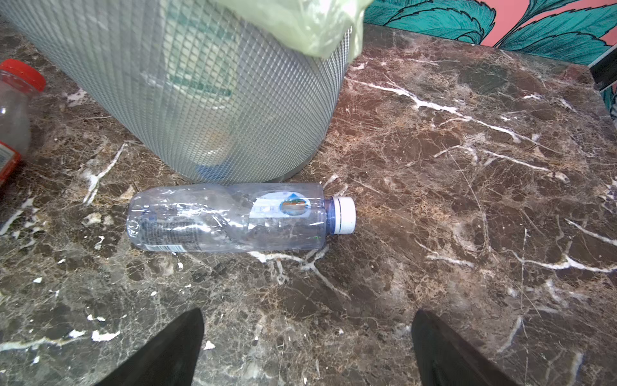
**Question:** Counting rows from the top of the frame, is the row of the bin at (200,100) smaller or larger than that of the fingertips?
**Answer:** Smaller.

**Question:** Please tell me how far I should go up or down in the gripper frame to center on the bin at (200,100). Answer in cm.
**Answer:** Up 7.9 cm.

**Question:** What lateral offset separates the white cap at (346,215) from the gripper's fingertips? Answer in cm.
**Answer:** Right 3.7 cm.

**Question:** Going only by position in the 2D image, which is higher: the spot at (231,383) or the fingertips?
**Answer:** The fingertips.

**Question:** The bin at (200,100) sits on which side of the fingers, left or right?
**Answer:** Left.

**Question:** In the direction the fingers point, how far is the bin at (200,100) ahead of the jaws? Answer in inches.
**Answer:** 2.8 in.

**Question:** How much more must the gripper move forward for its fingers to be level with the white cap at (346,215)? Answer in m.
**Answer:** 0.097 m.

